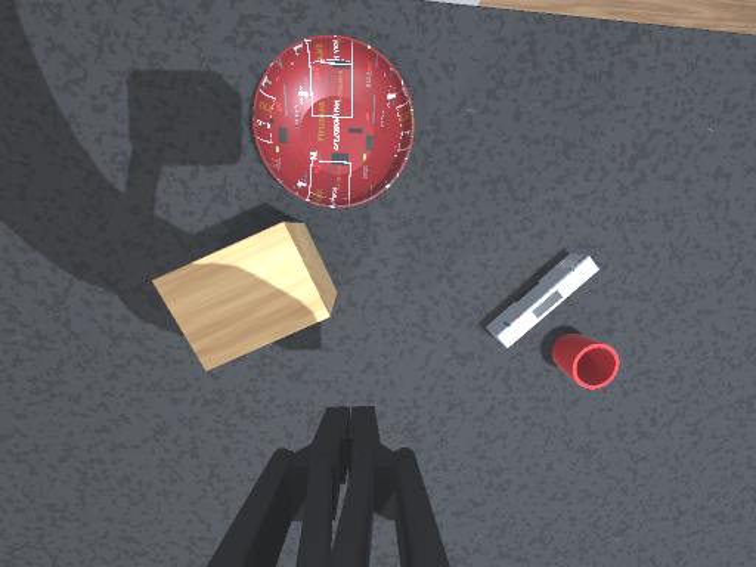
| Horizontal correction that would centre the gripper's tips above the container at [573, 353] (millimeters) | 179mm |
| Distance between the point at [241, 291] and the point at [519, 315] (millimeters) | 189mm |
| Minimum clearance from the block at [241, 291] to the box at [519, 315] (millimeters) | 121mm |
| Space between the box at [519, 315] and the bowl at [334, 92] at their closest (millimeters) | 132mm |
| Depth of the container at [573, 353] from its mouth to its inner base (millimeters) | 27mm |
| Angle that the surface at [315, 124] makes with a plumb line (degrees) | 90° |
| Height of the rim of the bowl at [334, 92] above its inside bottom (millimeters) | 23mm |
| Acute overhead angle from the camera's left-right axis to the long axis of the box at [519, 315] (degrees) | 43° |
